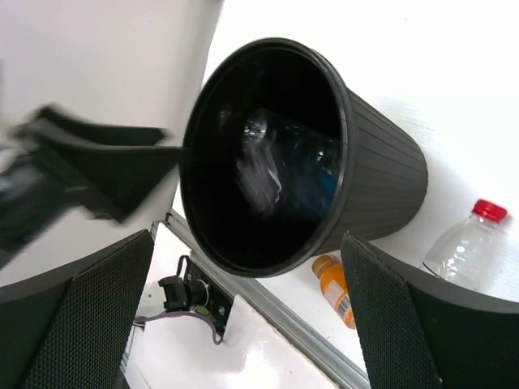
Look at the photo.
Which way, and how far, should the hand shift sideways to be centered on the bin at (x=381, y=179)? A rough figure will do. right: 12 cm
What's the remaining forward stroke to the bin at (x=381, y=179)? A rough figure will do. 12 cm
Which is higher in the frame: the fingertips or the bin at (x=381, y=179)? the bin at (x=381, y=179)
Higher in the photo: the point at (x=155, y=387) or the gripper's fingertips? the gripper's fingertips
